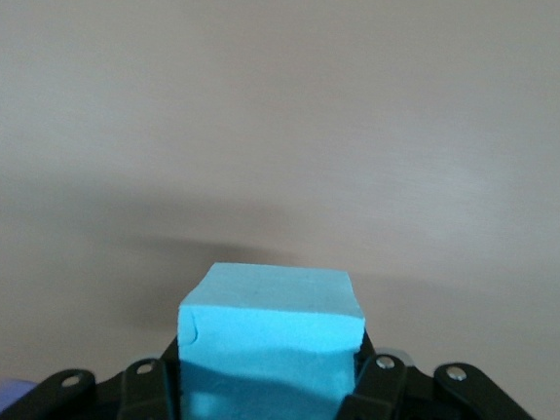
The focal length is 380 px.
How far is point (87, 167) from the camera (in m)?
0.281
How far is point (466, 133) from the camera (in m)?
0.287
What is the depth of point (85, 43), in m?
0.284
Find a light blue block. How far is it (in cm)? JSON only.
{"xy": [271, 334], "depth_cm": 12.1}
